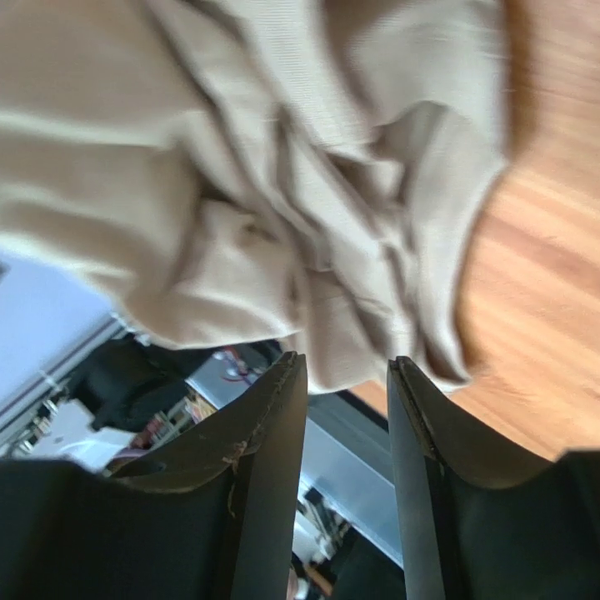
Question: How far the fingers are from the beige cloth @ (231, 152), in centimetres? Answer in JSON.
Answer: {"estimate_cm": 13.9}

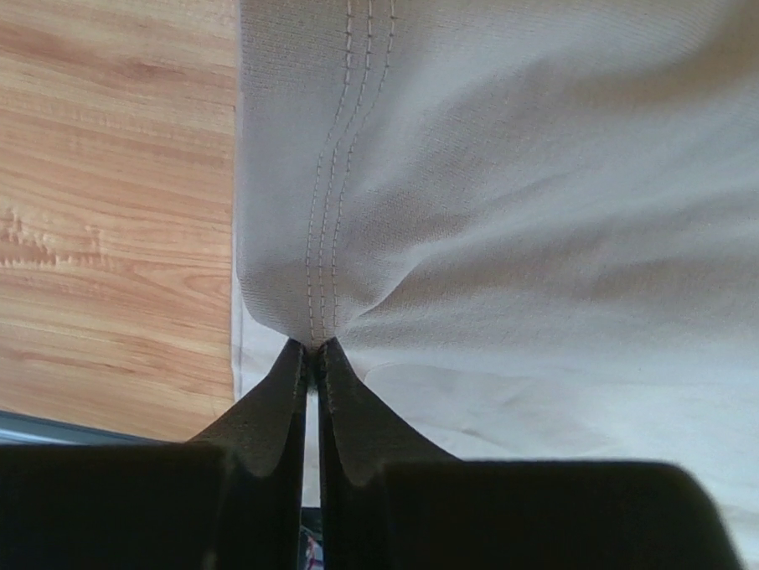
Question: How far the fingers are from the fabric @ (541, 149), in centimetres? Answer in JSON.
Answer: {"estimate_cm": 7.8}

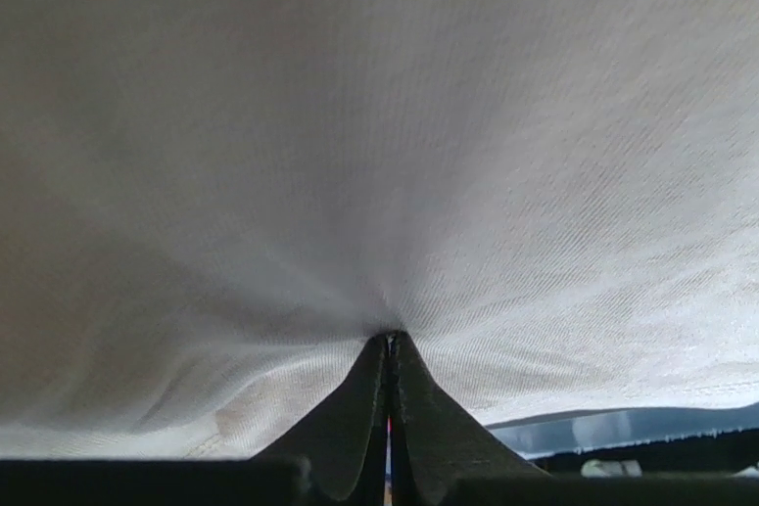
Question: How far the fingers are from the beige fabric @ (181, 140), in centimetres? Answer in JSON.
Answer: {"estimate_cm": 6.9}

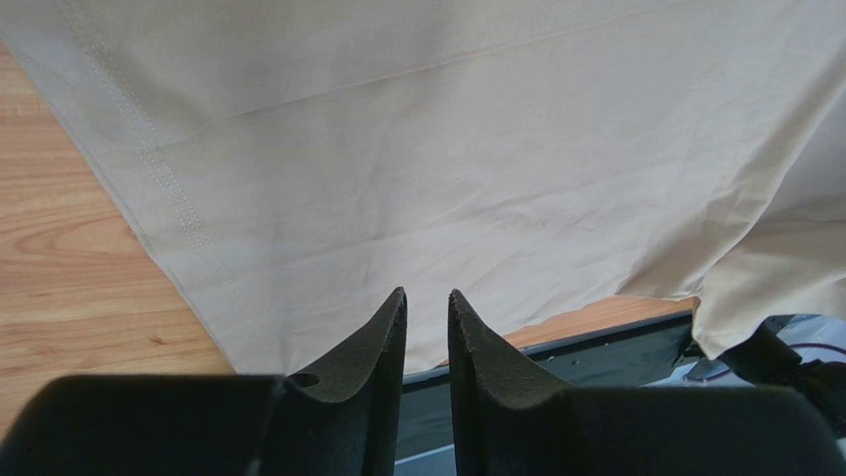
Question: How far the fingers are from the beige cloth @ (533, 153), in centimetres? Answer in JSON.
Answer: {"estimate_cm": 14.7}

